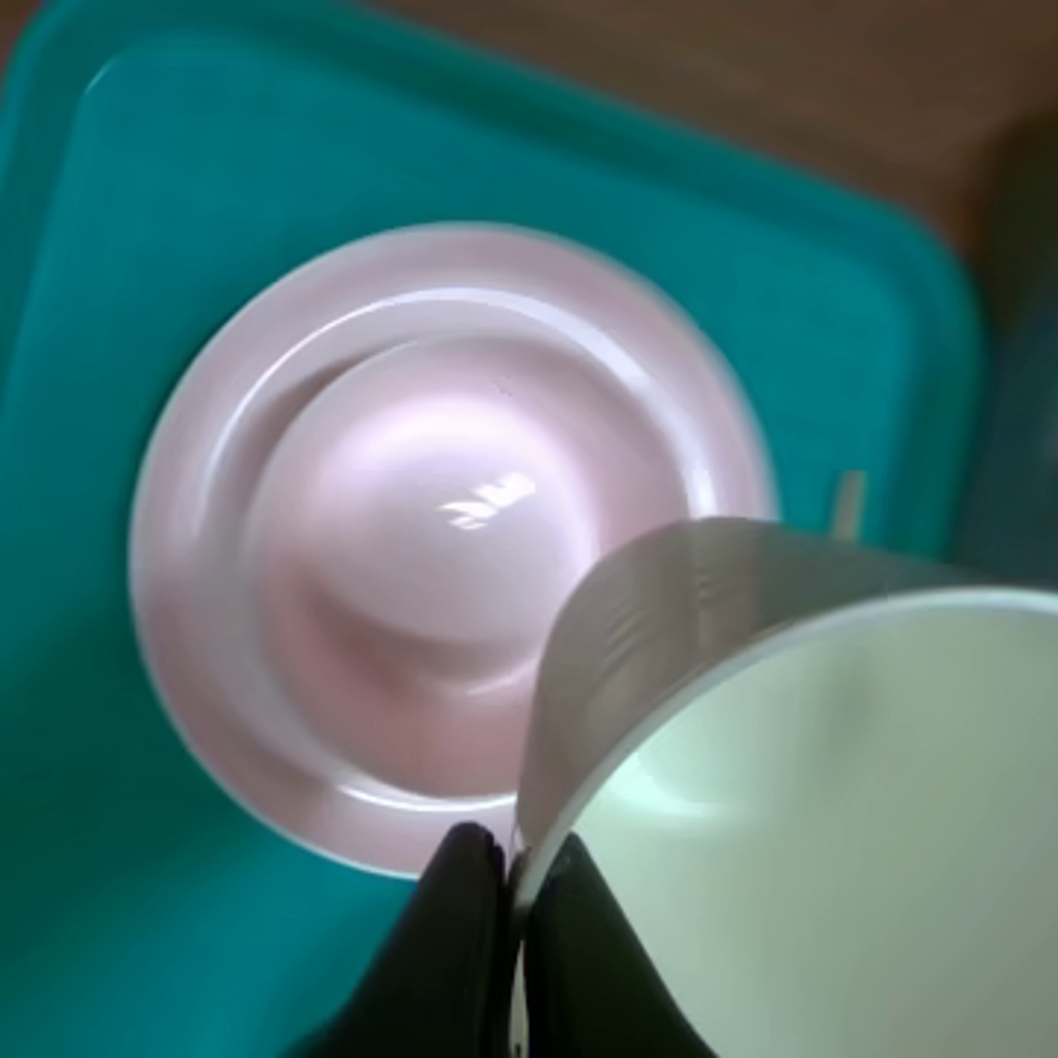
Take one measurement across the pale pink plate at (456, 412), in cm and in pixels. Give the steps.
True size ≈ 18.4 cm
Opposite edges: (211, 772), (620, 267)
Apparent size = √((620 - 211)² + (772 - 267)²) = 650 px
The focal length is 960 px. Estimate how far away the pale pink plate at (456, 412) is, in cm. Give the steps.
Depth = focal length · true size / apparent size = 960 · 18.4 / 650 = 27.2 cm
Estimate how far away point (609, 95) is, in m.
0.300
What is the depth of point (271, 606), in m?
0.271
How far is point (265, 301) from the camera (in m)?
0.255
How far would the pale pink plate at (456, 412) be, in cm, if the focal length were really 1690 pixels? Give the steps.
Depth = focal length · true size / apparent size = 1690 · 18.4 / 650 = 47.8 cm
